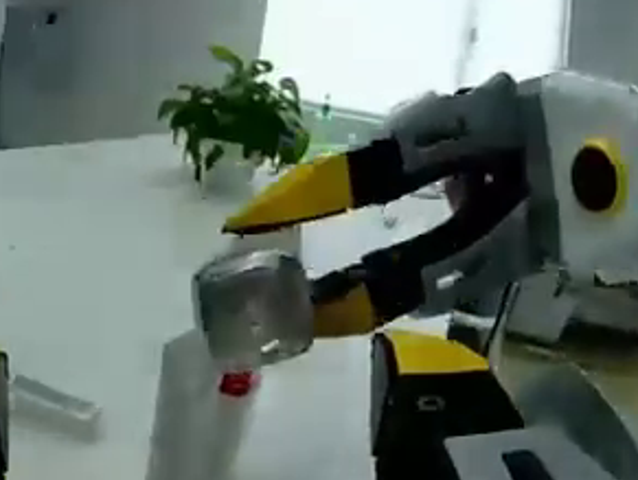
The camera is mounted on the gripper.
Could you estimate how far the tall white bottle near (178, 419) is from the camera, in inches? 9.5
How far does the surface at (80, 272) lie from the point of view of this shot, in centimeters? 60.1
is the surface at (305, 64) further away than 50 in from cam yes
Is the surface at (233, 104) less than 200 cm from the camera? yes
